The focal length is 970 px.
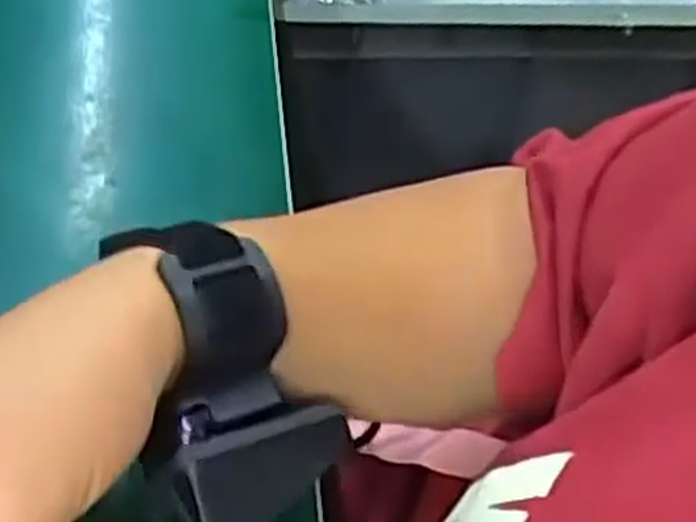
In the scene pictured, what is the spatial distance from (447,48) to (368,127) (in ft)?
0.293

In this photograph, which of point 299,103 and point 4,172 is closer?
point 299,103

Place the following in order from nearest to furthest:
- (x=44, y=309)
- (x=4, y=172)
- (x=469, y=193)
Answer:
1. (x=44, y=309)
2. (x=469, y=193)
3. (x=4, y=172)

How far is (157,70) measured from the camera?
0.680m

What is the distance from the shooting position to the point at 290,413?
28.7 cm

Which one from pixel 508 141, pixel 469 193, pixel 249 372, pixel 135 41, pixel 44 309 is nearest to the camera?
pixel 44 309

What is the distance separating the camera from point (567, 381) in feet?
0.980

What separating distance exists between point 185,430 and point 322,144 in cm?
46.2

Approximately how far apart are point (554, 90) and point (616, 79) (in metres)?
0.039

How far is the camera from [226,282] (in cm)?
26.8

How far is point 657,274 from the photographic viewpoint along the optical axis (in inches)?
10.12

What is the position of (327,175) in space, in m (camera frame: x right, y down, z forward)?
(-0.016, -0.064, 0.733)

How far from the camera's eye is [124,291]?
0.845ft

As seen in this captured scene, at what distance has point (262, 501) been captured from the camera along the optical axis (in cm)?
26.6

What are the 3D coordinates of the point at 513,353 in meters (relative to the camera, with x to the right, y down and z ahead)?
(0.050, 0.028, 0.315)

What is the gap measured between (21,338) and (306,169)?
493mm

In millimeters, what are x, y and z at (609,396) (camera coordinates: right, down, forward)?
(68, 36, 276)

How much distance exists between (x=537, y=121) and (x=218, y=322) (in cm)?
48.2

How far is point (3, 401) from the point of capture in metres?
0.231

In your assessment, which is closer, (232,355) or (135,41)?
(232,355)

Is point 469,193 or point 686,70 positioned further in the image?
point 686,70

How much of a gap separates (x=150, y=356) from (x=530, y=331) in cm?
12.2

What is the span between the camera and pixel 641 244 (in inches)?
10.26
